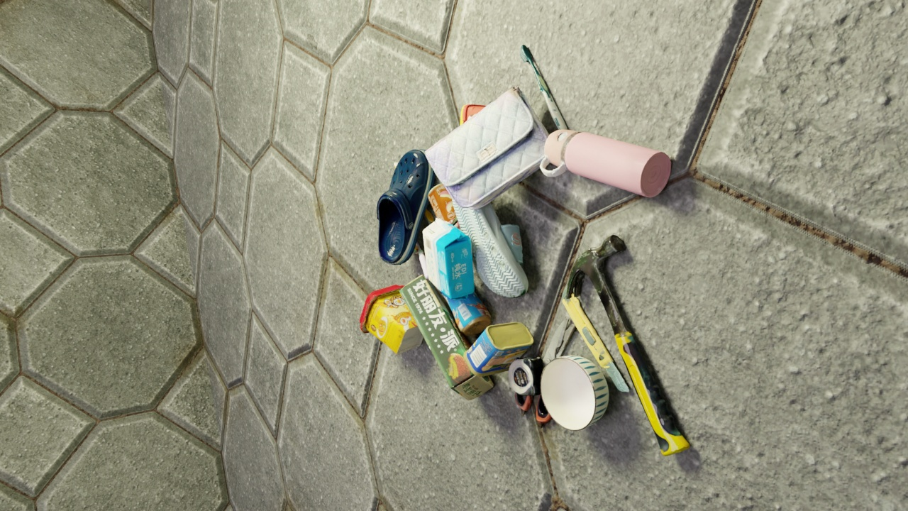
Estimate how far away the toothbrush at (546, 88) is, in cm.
108.9
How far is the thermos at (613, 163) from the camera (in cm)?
96.5
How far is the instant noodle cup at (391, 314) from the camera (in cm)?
144.0
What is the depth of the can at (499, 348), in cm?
116.5
